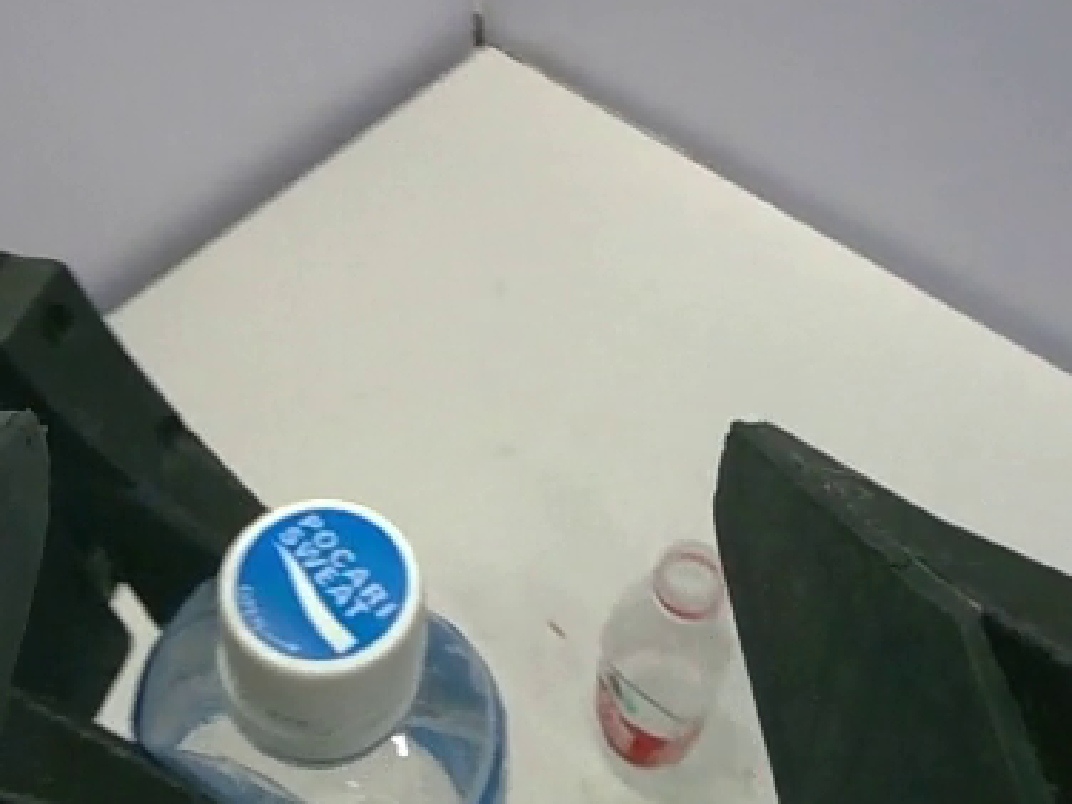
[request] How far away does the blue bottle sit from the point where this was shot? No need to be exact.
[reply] ~18 cm
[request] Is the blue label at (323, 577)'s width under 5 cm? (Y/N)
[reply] Y
